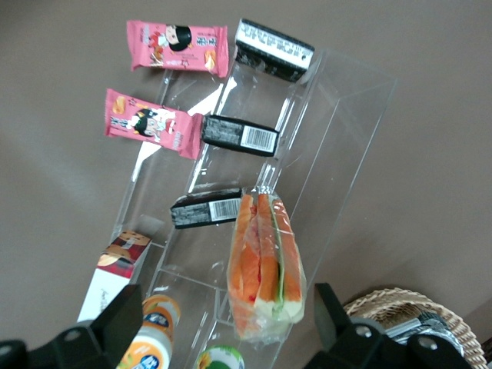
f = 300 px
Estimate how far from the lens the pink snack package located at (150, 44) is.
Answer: 0.340 meters
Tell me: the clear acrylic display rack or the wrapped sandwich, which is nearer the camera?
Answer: the wrapped sandwich
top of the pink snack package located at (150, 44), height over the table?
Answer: 0.068 meters
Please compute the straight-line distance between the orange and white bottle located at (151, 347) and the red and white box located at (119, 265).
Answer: 0.098 meters
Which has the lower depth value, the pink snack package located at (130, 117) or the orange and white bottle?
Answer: the orange and white bottle
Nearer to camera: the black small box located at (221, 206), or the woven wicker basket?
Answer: the black small box
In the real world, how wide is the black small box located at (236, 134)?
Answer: 0.030 meters
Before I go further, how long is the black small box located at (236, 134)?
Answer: 0.072 meters
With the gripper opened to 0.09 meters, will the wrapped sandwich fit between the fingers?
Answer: yes
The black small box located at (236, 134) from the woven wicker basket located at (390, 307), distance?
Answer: 0.368 meters
